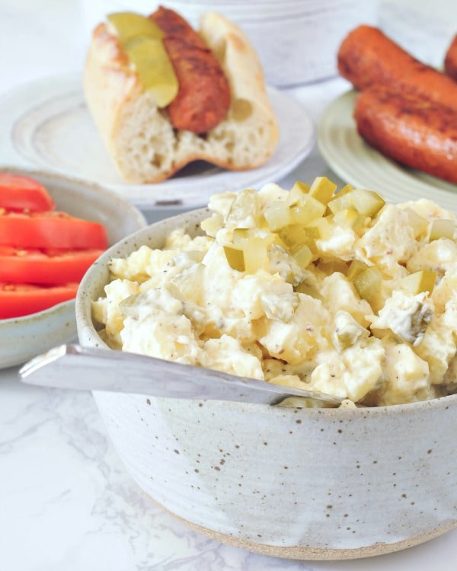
The distance from the camera to the sliced baguette bun at (152, 125) comes out to 67.6 cm.
The camera sees the grilled sausage at (193, 76) at a depth of 66.7 cm.
From the lens, the metal spoon at (149, 376) is about 40.4 cm away.
Along the camera's viewing axis, the point at (352, 417) is 41.7 cm out.
The distance of the metal spoon at (149, 376) from the grilled sausage at (193, 76) is about 29.9 cm.
The point at (224, 486) appears at a camera distance of 43.3 cm.
